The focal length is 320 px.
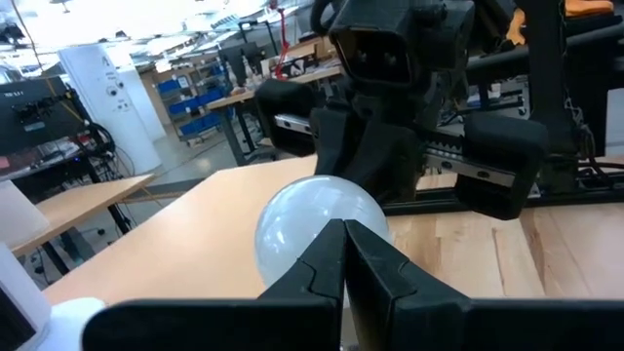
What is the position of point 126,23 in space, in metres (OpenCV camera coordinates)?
(-2.997, -2.456, 4.964)

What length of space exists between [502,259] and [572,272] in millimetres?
82

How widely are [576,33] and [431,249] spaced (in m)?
0.619

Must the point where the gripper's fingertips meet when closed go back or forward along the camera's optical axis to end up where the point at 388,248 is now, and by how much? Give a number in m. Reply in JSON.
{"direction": "back", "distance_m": 0.029}

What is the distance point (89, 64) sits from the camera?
447.7 centimetres

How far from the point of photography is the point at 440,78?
20.8 cm

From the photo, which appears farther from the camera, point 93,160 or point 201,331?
point 93,160

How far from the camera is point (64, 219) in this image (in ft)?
4.057

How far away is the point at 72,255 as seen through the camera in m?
1.499

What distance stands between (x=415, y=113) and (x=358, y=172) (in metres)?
0.054

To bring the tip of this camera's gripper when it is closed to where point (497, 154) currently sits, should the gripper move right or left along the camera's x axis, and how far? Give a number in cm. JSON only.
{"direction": "right", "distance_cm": 8.7}

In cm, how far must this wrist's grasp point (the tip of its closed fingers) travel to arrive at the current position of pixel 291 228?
2.7

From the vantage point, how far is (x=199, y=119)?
5.499 m

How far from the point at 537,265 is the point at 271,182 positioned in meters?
0.799

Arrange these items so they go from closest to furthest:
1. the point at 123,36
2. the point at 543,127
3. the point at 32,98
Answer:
the point at 543,127, the point at 32,98, the point at 123,36

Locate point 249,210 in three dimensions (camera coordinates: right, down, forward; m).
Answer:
(-0.192, 0.093, 0.923)

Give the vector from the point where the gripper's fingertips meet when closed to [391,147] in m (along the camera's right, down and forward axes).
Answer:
(0.033, -0.036, 0.069)

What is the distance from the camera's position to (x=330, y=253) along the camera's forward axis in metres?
0.077

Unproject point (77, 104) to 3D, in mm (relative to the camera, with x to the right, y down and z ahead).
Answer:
(-1594, -494, 2098)

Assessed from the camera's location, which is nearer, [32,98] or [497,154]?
[497,154]

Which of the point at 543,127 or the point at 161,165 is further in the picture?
the point at 161,165

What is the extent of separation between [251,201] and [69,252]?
1.132m

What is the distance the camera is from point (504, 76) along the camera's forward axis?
80.9 centimetres

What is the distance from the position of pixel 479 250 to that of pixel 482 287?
8.2 centimetres

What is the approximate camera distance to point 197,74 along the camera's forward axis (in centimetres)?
554.3

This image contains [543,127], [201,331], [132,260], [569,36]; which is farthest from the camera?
[132,260]

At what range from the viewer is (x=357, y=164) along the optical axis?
0.603 ft
